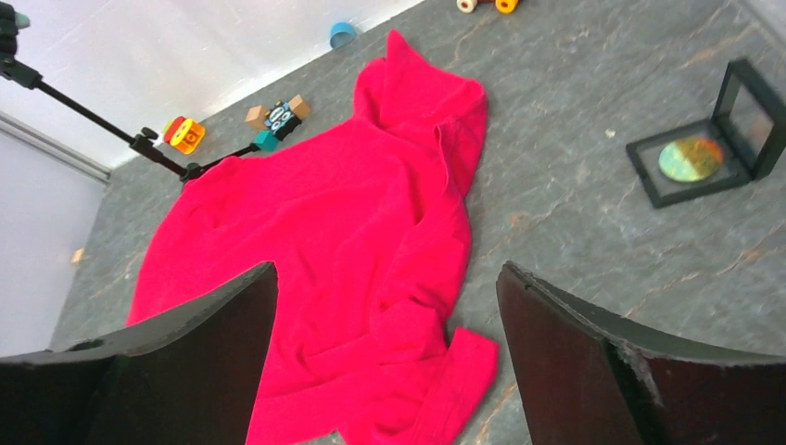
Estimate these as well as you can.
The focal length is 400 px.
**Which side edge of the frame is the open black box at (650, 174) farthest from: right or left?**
left

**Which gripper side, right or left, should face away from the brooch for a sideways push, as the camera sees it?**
left

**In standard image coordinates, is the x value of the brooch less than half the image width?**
no

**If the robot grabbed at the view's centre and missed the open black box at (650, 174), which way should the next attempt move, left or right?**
right

